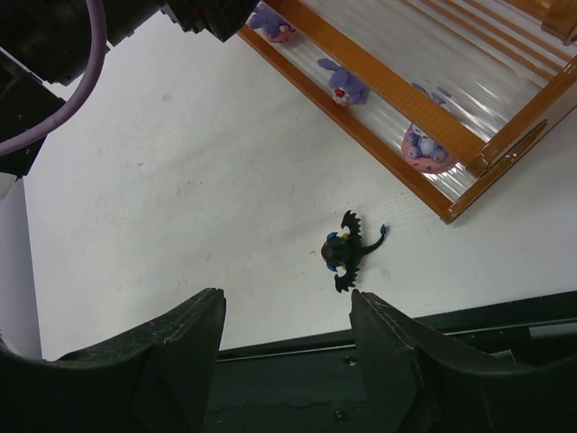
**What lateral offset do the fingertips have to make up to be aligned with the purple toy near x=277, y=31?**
Looks like 10 millimetres left.

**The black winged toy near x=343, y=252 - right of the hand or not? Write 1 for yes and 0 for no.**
1

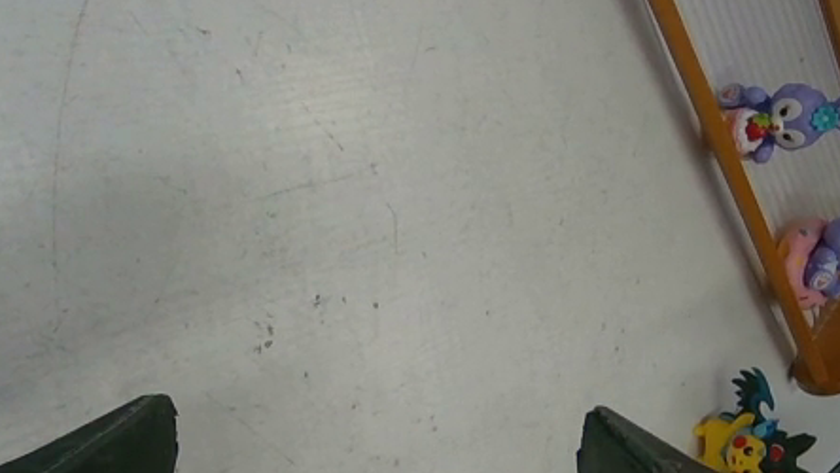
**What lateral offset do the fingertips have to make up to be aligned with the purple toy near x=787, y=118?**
Looks like 218 millimetres right.

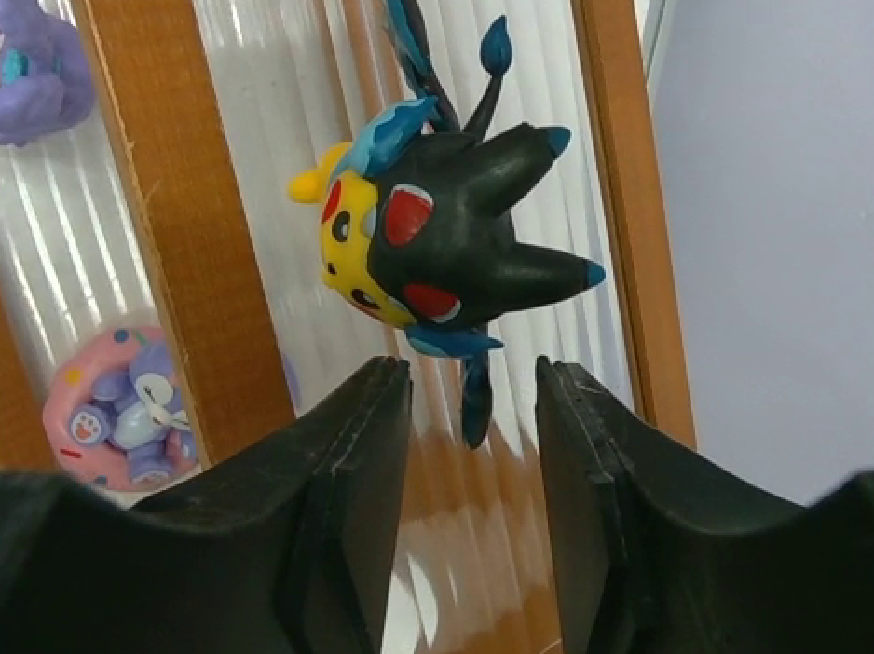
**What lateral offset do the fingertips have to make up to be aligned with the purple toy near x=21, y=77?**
Looks like 120 millimetres left.

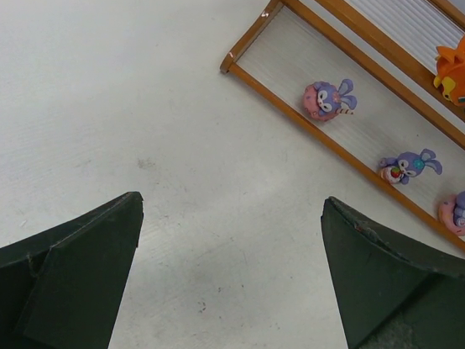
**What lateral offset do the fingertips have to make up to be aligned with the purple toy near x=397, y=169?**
Looks like 222 millimetres right.

